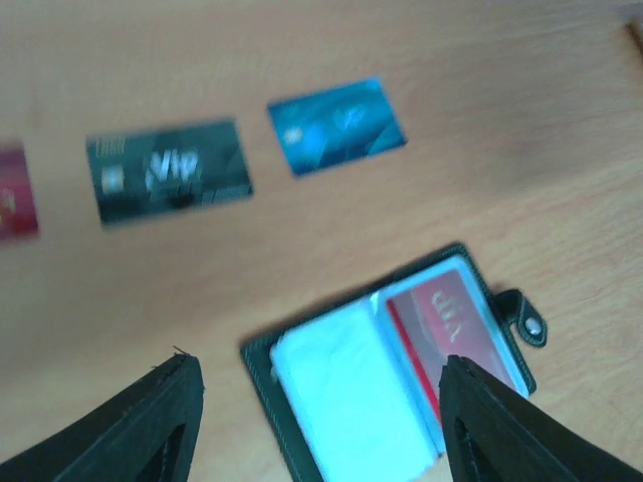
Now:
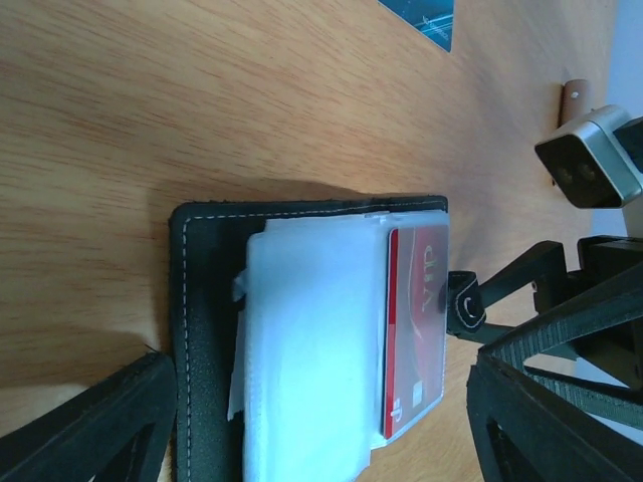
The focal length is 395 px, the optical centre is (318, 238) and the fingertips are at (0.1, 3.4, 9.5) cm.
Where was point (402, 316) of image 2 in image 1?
[429, 355]
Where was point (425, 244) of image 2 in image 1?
[431, 293]
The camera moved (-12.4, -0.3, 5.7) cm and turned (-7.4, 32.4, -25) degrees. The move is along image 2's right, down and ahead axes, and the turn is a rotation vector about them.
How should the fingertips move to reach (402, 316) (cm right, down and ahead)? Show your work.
In image 1: (429, 355)
Lens distortion: small
Without the rotation = (429, 355) rotated by (7.4, -32.4, 25) degrees = (156, 291)
Shift in x = 156 - 402 = -246 px
Pixels from centre = 156 - 318 = -162 px
Depth = (focal length × move right - pixels from centre × move ahead) / shift = (395 × (-12.4) - (-162) × 5.7) / (-246) = (-4898 - (-923.4)) / (-246) = -3974.6 / (-246) = 16.2 cm
Right of the camera = (x - centre x) × depth / focal length = (402 - 318) × 16.2 / 395 = 3.4 cm
Down from the camera = (y - centre y) × depth / focal length = (316 - 238) × 16.2 / 395 = 3.2 cm
Offset = (right, down, depth) - fingertips = (3.4, 3.2, 16.2) - (0.1, 3.4, 9.5) = (3.3, -0.2, 6.7) cm
Is that point where the fingertips would close? no
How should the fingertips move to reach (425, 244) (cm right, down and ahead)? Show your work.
In image 1: (431, 293)
Lens distortion: small
Without the rotation = (431, 293) rotated by (7.4, -32.4, 25) degrees = (185, 235)
Shift in x = 185 - 425 = -240 px
Pixels from centre = 185 - 318 = -133 px
Depth = (focal length × move right - pixels from centre × move ahead) / shift = (395 × (-12.4) - (-133) × 5.7) / (-240) = (-4898 - (-758.1)) / (-240) = -4139.9 / (-240) = 17.2 cm
Right of the camera = (x - centre x) × depth / focal length = (425 - 318) × 17.2 / 395 = 4.7 cm
Down from the camera = (y - centre y) × depth / focal length = (244 - 238) × 17.2 / 395 = 0.3 cm
Offset = (right, down, depth) - fingertips = (4.7, 0.3, 17.2) - (0.1, 3.4, 9.5) = (4.6, -3.1, 7.7) cm
Is that point where the fingertips would close? no
